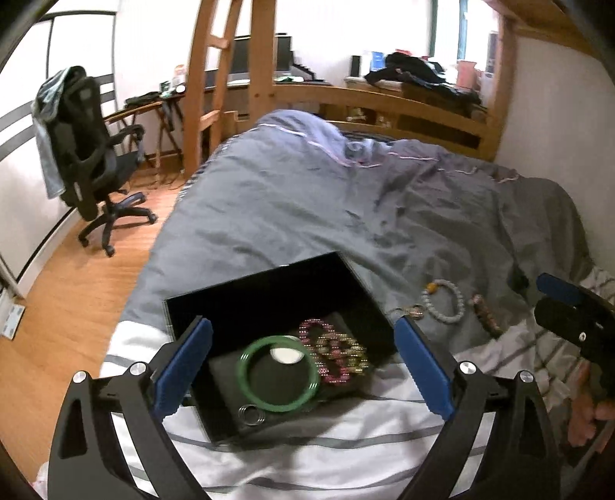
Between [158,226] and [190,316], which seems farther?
[158,226]

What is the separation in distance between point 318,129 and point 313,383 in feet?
1.929

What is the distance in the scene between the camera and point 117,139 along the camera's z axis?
83.7 cm

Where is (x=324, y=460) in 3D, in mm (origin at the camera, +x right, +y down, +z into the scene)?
(14, 168, 135)

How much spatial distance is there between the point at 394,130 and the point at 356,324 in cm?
89.6

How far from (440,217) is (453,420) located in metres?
0.418

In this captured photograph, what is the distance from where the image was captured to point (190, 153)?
577 millimetres

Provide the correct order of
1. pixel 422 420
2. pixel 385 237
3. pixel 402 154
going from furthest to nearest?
1. pixel 402 154
2. pixel 385 237
3. pixel 422 420

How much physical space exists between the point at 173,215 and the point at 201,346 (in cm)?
28.0

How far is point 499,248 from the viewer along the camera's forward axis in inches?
12.73

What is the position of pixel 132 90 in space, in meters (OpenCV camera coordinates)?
(-1.669, -1.550, 1.414)

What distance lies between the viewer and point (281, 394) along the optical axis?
19.0 centimetres

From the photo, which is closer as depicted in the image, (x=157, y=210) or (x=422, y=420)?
(x=422, y=420)

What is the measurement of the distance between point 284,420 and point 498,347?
11.01 inches

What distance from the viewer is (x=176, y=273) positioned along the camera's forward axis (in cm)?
23.5

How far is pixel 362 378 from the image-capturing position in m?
0.206

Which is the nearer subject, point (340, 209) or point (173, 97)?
point (340, 209)

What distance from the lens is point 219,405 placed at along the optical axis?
0.550ft

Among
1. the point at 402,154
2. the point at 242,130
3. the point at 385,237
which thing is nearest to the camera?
the point at 385,237

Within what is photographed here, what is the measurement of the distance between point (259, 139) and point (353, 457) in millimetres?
533

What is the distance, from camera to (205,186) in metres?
0.349

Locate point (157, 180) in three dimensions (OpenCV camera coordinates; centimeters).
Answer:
(-120.1, -56.5, 158.1)

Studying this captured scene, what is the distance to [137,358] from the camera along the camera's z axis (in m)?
0.159
